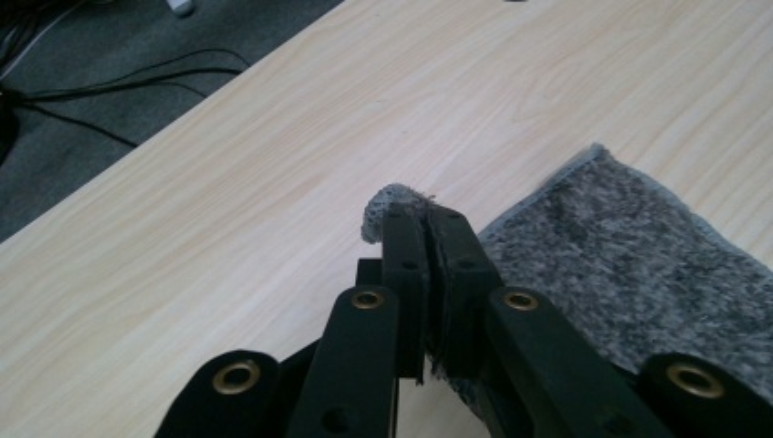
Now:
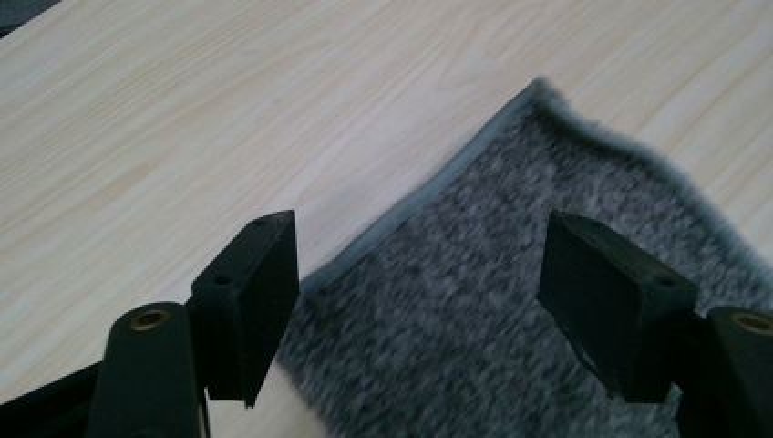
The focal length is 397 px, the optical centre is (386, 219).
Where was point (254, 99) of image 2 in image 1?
[387, 131]
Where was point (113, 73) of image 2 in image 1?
[287, 118]
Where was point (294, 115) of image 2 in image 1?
[417, 141]
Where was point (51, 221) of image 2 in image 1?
[259, 213]
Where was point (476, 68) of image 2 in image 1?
[538, 106]
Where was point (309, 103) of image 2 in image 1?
[425, 132]
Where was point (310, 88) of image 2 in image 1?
[425, 123]
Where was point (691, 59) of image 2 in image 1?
[685, 96]
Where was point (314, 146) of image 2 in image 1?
[433, 160]
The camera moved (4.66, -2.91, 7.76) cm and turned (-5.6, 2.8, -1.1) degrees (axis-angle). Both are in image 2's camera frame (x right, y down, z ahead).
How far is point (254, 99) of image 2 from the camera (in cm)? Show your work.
In image 1: (387, 131)
Lens distortion: small
Corrected for the turn = (387, 131) rotated by (5.6, -2.8, 1.1) degrees = (369, 89)
Disparity in x = 369 - 254 = 115 px
Pixels from centre = 369 - 386 = -17 px
Depth = (focal length * move right - pixels from centre * move ahead) / disparity = (397 * 4.66 - (-17) * 7.76) / 115 = (1850.02 - (-131.92)) / 115 = 1981.94 / 115 = 17.2 cm
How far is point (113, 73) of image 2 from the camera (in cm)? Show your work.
In image 1: (287, 118)
Lens distortion: small
Corrected for the turn = (287, 118) rotated by (5.6, -2.8, 1.1) degrees = (265, 72)
Disparity in x = 265 - 113 = 152 px
Pixels from centre = 265 - 386 = -121 px
Depth = (focal length * move right - pixels from centre * move ahead) / disparity = (397 * 4.66 - (-121) * 7.76) / 152 = (1850.02 - (-938.96)) / 152 = 2788.98 / 152 = 18.3 cm
